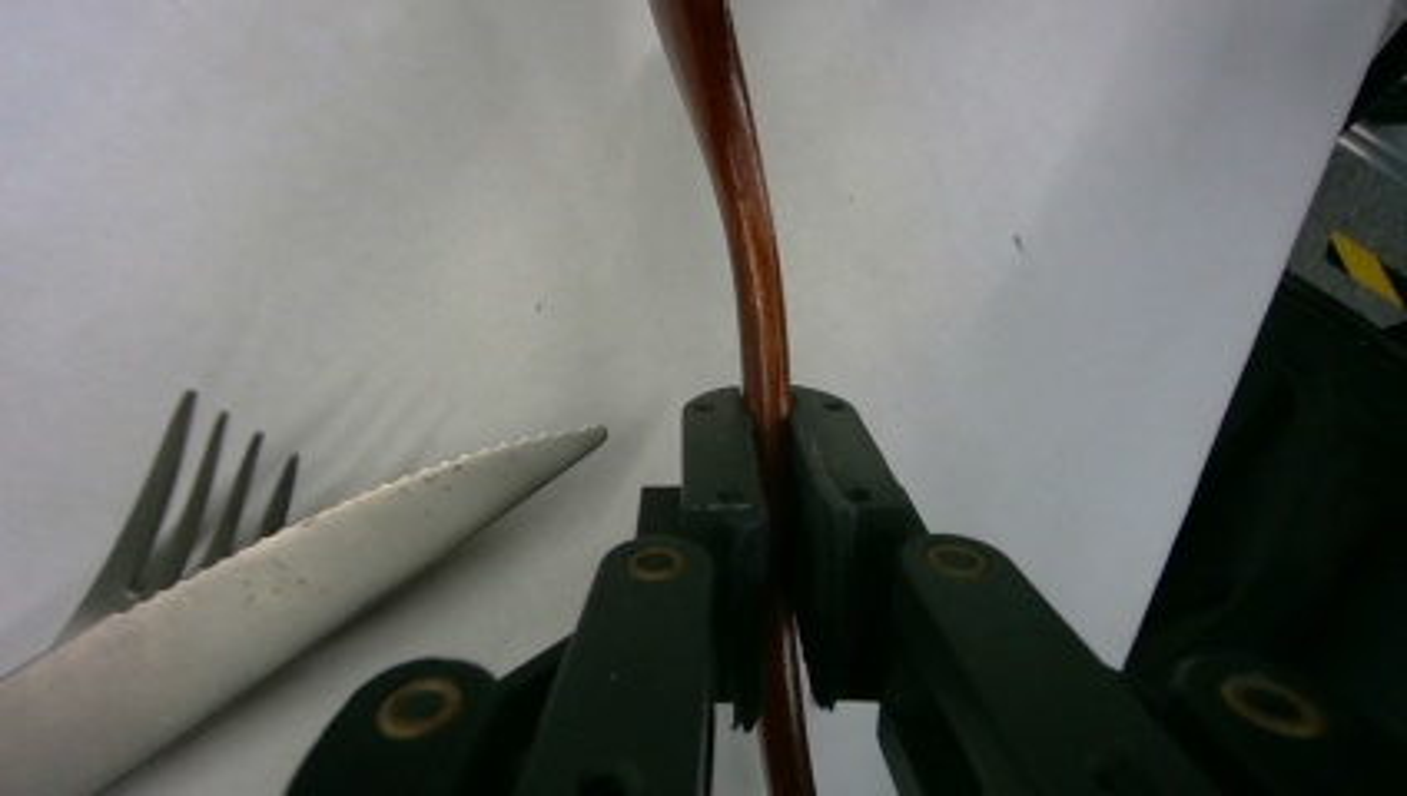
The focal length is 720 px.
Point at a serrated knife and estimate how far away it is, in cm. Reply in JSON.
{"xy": [104, 701], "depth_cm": 9.8}
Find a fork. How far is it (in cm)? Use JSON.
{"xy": [137, 572], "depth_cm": 11.2}
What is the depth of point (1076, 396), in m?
0.146
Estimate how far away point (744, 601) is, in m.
0.075
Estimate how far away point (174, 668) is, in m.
0.100
